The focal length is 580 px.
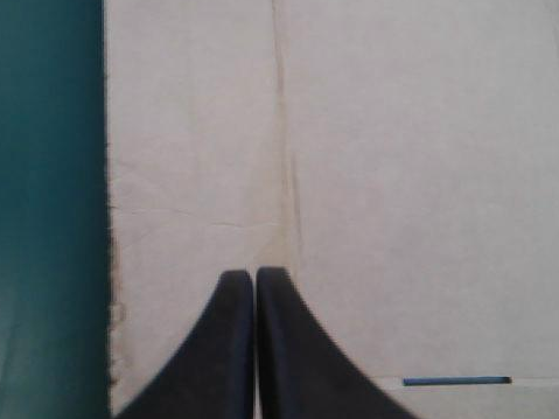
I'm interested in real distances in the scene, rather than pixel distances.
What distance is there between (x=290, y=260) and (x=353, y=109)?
0.319 feet

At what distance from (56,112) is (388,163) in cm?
19.5

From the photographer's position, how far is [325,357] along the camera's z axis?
0.085 metres

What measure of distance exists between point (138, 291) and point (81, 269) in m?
0.034

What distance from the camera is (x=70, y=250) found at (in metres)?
0.317

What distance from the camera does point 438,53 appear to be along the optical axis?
0.352 m

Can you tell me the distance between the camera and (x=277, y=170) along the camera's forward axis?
13.23 inches

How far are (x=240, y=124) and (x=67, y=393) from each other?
0.174 m

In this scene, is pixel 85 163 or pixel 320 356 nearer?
pixel 320 356

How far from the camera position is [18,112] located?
1.053ft

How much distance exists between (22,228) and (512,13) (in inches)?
12.55

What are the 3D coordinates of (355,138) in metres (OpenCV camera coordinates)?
(0.045, -0.042, 0.341)

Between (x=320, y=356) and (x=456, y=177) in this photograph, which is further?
(x=456, y=177)

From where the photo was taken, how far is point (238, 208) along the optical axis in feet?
1.087

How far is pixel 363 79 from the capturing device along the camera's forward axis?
13.57 inches

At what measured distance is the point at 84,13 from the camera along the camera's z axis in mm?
332

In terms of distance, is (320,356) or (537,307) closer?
(320,356)

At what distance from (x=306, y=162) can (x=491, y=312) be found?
134 mm

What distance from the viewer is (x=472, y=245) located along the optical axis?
0.344 m

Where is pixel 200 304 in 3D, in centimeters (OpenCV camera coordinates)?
(-4.4, 5.2, 32.0)

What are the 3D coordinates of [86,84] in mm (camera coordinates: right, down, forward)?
(-112, -73, 328)
